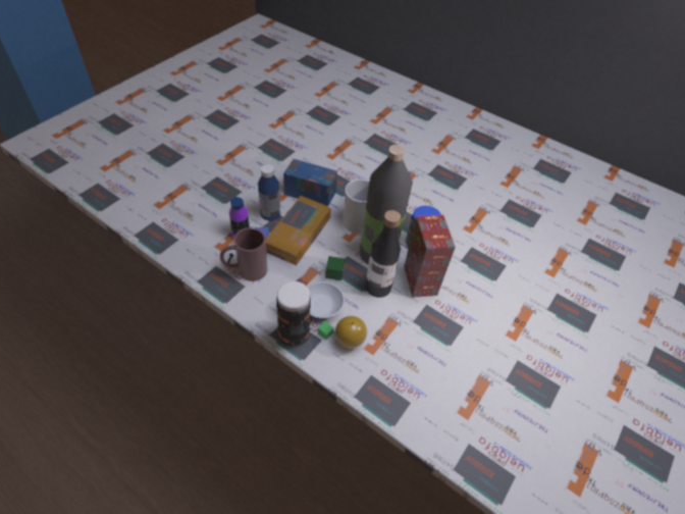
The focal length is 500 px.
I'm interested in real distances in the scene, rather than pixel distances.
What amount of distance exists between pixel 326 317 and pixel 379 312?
0.408ft

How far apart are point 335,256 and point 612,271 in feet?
2.163

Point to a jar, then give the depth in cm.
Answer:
(294, 313), 92.8 cm

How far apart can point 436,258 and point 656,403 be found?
51.3 cm

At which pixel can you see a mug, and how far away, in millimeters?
(355,207), 1172 millimeters

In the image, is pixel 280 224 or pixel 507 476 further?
pixel 280 224

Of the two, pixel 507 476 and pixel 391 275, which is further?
pixel 391 275

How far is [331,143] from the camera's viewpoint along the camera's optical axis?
1456 millimetres

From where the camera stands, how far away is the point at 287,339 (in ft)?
3.282

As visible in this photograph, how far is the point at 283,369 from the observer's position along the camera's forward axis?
1975 mm

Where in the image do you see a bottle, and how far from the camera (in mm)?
(238, 215), 1140 mm

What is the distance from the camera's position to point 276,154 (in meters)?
1.410

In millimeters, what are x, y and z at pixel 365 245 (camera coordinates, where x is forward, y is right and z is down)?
(1140, 51, -27)

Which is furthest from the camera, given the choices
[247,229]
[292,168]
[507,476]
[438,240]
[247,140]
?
[247,140]

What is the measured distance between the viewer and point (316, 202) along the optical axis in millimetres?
1244

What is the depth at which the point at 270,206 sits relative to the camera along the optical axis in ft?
3.958

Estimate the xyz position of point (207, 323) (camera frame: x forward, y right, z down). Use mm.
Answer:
(2083, -568, 280)

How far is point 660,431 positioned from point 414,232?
0.600 m

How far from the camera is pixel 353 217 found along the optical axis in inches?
47.23

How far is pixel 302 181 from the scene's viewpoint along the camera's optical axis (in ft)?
4.091

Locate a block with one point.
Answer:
(334, 268)
